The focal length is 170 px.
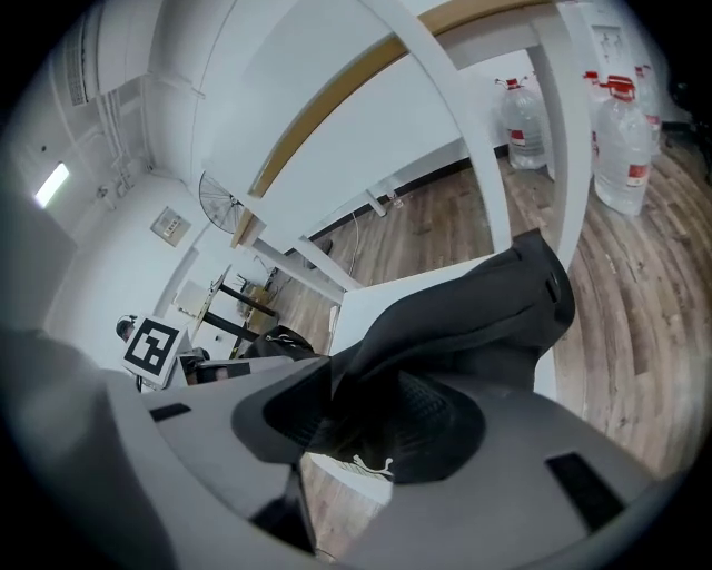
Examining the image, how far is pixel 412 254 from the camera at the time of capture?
0.99 m

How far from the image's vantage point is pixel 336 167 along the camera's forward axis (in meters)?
0.20

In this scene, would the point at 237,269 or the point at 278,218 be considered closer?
the point at 278,218

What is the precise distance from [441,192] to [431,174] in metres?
0.23

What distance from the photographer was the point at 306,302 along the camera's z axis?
164.1cm

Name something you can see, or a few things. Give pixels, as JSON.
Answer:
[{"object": "white seat", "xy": [377, 298]}, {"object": "bag", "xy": [468, 322]}]

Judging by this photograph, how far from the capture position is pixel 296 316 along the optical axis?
1.63 metres

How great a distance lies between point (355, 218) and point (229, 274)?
248.1 centimetres

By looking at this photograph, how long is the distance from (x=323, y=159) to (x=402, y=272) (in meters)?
0.84

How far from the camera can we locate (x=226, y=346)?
7.657ft

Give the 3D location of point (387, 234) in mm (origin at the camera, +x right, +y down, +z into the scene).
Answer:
(229, -345, 1273)

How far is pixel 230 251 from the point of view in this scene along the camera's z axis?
2.62 metres

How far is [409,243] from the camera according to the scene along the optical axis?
105.3cm

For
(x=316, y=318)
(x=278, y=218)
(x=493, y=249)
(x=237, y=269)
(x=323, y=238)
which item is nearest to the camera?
(x=278, y=218)

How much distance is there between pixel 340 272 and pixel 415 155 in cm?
29.4

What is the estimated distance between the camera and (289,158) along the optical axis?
0.20m

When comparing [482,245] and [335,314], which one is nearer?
[482,245]

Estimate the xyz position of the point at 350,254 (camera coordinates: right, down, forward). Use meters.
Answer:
(-0.065, -0.219, 1.503)
